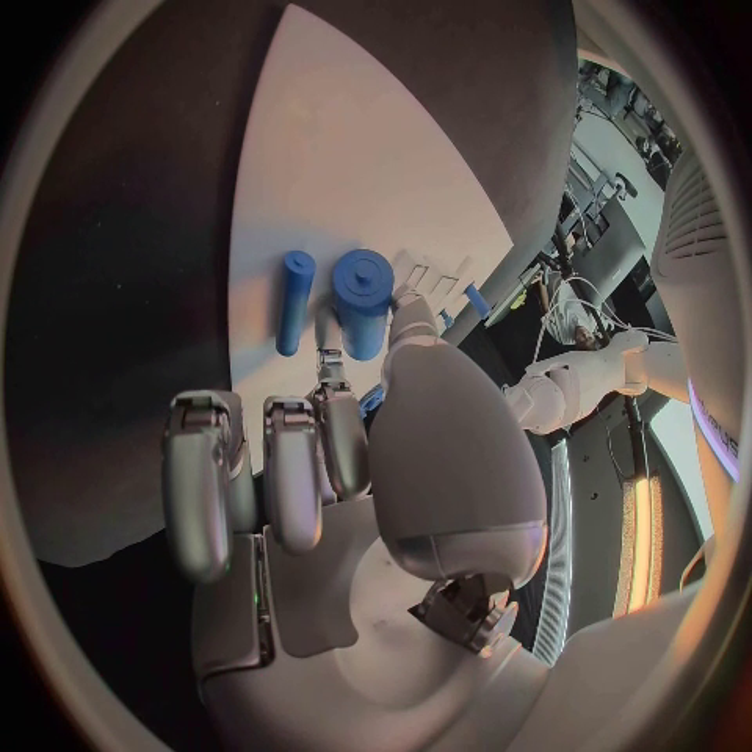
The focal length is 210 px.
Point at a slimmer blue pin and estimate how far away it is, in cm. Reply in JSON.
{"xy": [295, 300], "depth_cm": 8.9}
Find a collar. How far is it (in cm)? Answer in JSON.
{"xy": [364, 300], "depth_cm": 10.8}
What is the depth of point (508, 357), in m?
2.39
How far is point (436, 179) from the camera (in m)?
0.10
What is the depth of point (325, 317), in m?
0.13
